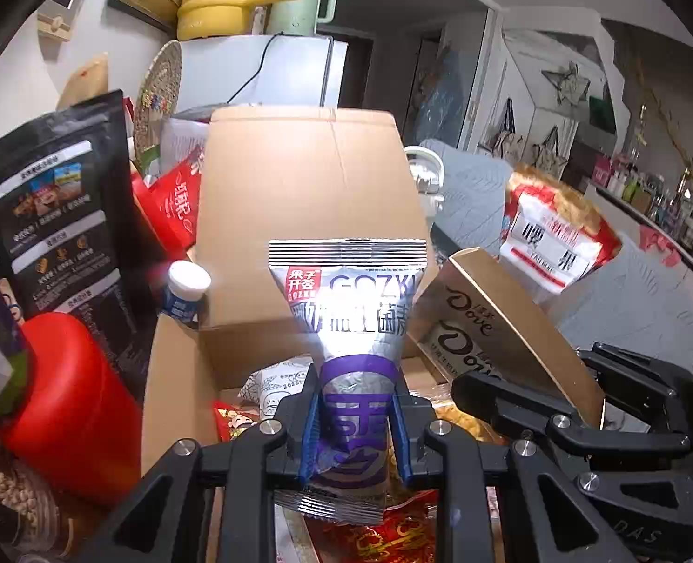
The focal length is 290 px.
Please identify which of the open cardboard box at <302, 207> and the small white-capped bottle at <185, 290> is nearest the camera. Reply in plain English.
The small white-capped bottle is closer.
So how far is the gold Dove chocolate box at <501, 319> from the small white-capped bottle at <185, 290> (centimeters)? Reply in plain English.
That's roughly 19.0 cm.
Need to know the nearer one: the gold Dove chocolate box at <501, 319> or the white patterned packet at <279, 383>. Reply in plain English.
The gold Dove chocolate box sits closer.
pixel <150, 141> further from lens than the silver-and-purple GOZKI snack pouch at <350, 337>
yes
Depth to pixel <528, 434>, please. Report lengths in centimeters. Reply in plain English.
Depth: 7.4 cm.
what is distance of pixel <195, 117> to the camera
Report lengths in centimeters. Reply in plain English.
About 32.1 cm.
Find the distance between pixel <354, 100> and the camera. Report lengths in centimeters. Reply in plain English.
313.4 cm from the camera.
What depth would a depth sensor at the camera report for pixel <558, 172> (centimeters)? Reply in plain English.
Around 183.4 cm.
